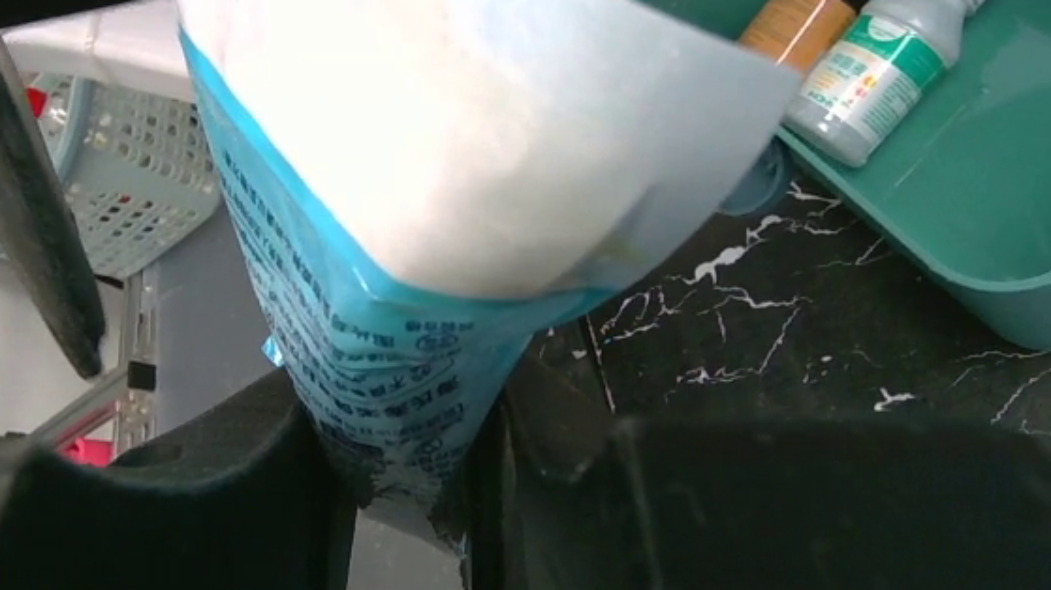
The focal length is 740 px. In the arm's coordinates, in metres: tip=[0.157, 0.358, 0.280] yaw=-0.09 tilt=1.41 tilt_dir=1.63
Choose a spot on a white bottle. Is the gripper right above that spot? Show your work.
White bottle: pixel (865, 83)
Where the gripper would land: (825, 465)
Error right in the picture: about 0.066 m
Error up in the picture: about 0.145 m
Picture right, in the arm's axes = (cos(yaw), sin(yaw)) = (cos(-0.09), sin(-0.09)) = (0.996, -0.090)
Picture up, in the arm's axes = (-sin(yaw), cos(yaw)) = (0.090, 0.996)
Move = error right * picture right + error up * picture up = 0.066 * (0.996, -0.090) + 0.145 * (0.090, 0.996) = (0.079, 0.138) m
Target = tip + move = (0.157, 0.358) + (0.079, 0.138) = (0.236, 0.496) m
Length of the move = sqrt(0.079^2 + 0.138^2) = 0.159 m
Lined up (within 0.02 m)? 0.159 >= 0.02, so no
